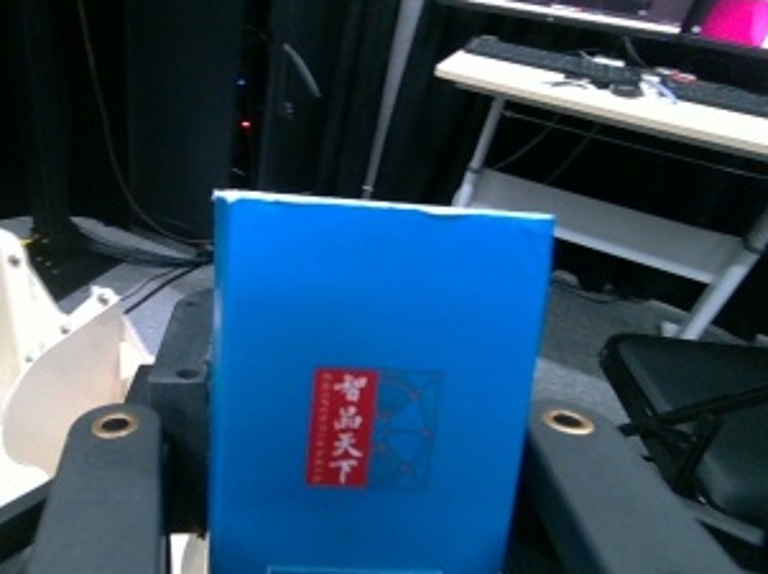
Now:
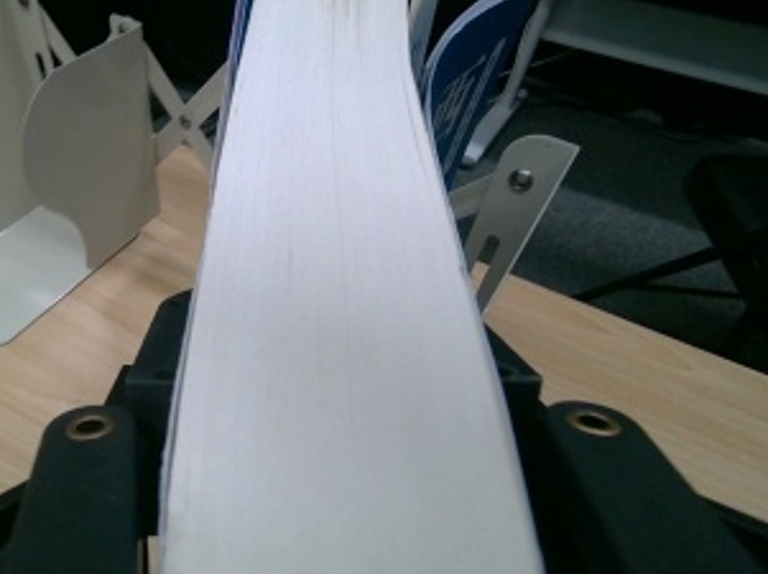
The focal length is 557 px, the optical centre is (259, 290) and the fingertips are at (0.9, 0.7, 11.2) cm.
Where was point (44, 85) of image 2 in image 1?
[29, 369]
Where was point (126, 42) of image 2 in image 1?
[104, 318]
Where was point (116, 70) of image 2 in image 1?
[92, 346]
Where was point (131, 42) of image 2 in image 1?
[108, 318]
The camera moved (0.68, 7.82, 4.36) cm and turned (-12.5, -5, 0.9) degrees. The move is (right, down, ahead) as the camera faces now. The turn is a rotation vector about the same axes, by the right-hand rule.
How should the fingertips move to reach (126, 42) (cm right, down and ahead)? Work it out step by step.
Same point in image 1: (104, 318)
Lens distortion: small
With the camera's turn undone = (104, 318) rotated by (12.5, 5, -0.9) degrees = (153, 198)
Shift in y = 198 − 42 = 156 px
Pixels from centre = 198 − 290 = -92 px
Depth = (focal length × move down − pixels from centre × move ahead) ÷ shift = (557 × 7.82 − (-92) × 4.36) ÷ 156 = (4355.74 − (-401.12)) ÷ 156 = 4756.86 ÷ 156 = 30.5 cm
Right of the camera = (x − centre x) × depth ÷ focal length = (126 − 259) × 30.5 ÷ 557 = -7.3 cm
Down from the camera = (y − centre y) × depth ÷ focal length = (42 − 290) × 30.5 ÷ 557 = -13.6 cm
Offset = (right, down, depth) − fingertips = (-7.3, -13.6, 30.5) − (0.9, 0.7, 11.2) = (-8.2, -14.3, 19.3) cm
If I closed now, would that point be between the fingertips? no
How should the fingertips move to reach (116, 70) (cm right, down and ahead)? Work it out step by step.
Same point in image 1: (92, 346)
Lens distortion: small
With the camera's turn undone = (92, 346) rotated by (12.5, 5, -0.9) degrees = (144, 226)
Shift in y = 226 − 70 = 156 px
Pixels from centre = 226 − 290 = -64 px
Depth = (focal length × move down − pixels from centre × move ahead) ÷ shift = (557 × 7.82 − (-64) × 4.36) ÷ 156 = (4355.74 − (-279.04)) ÷ 156 = 4634.78 ÷ 156 = 29.7 cm
Right of the camera = (x − centre x) × depth ÷ focal length = (116 − 259) × 29.7 ÷ 557 = -7.6 cm
Down from the camera = (y − centre y) × depth ÷ focal length = (70 − 290) × 29.7 ÷ 557 = -11.7 cm
Offset = (right, down, depth) − fingertips = (-7.6, -11.7, 29.7) − (0.9, 0.7, 11.2) = (-8.5, -12.4, 18.5) cm
If I closed now, would that point be between the fingertips? no
